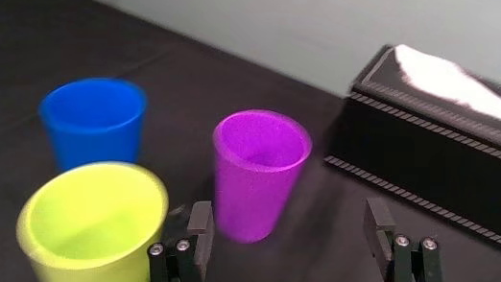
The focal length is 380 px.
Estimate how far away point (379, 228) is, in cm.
16.2
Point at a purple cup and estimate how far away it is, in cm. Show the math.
Pixel: (262, 147)
Edge pixels: (262, 110), (262, 238)
Apparent span = 238 - 110 = 128 px
Actual span ≈ 9.4 cm
Depth = focal length · actual span / apparent span = 380 · 9.4 / 128 = 27.9 cm
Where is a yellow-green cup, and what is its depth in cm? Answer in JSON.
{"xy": [89, 224], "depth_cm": 21.3}
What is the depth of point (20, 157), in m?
0.310
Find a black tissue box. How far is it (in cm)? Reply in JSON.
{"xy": [488, 174], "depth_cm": 29.4}
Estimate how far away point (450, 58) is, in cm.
65.1
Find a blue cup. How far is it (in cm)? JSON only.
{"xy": [91, 116], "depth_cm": 29.1}
